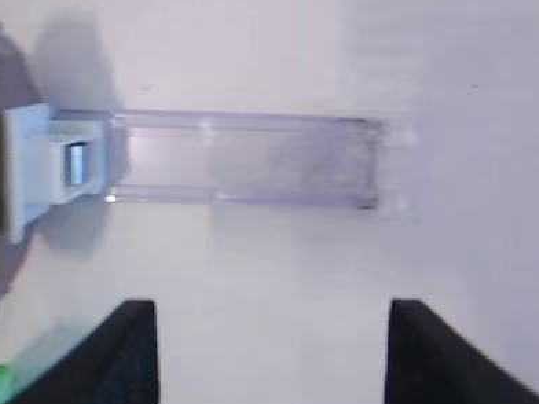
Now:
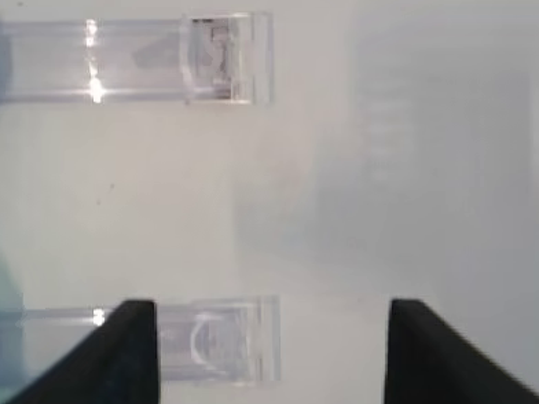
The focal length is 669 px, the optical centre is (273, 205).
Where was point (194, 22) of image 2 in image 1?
[341, 121]
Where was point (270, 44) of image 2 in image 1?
[426, 154]
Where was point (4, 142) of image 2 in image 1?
[115, 240]
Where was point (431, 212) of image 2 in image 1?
out of view
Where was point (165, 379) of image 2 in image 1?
out of view
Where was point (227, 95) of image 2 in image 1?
[370, 207]
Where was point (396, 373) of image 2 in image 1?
on the gripper
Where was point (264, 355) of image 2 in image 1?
out of view
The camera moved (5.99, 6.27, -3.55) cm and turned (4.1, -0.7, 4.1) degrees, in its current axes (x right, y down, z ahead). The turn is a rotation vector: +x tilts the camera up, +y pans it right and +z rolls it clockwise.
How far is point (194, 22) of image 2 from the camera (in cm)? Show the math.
In image 1: (341, 121)
Lens distortion: small
Without the rotation = (341, 121) rotated by (-4.1, 0.7, -4.1) degrees = (344, 164)
Parallax in x = 344 - 194 = 150 px
Pixels from centre = 344 - 273 = 71 px
Depth = (focal length * move right - pixels from centre * move ahead) / parallax = (669 * 5.99 - 71 * (-3.55)) / 150 = (4007.31 - (-252.05)) / 150 = 4259.36 / 150 = 28.4 cm
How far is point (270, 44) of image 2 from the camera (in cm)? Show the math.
In image 1: (426, 154)
Lens distortion: small
Without the rotation = (426, 154) rotated by (-4.1, 0.7, -4.1) degrees = (432, 191)
Parallax in x = 432 - 270 = 162 px
Pixels from centre = 432 - 273 = 159 px
Depth = (focal length * move right - pixels from centre * move ahead) / parallax = (669 * 5.99 - 159 * (-3.55)) / 162 = (4007.31 - (-564.45)) / 162 = 4571.76 / 162 = 28.2 cm
